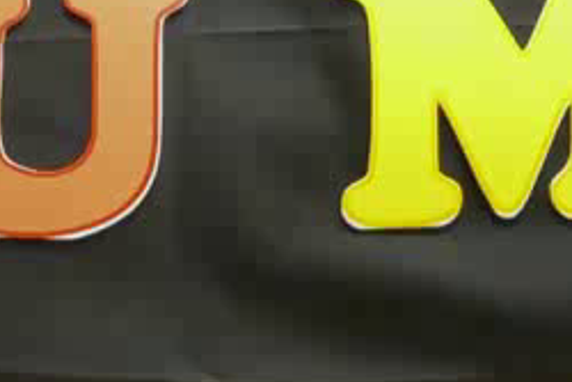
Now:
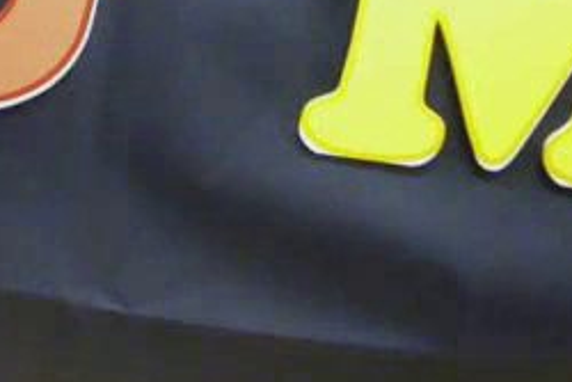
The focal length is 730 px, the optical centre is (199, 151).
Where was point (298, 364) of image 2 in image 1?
out of view
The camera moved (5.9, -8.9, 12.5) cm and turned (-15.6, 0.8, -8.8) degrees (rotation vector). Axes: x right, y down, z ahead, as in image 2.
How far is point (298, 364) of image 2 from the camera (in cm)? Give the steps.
Same point in image 1: out of view, so can't triangulate
Estimated depth ≈ 60.1 cm
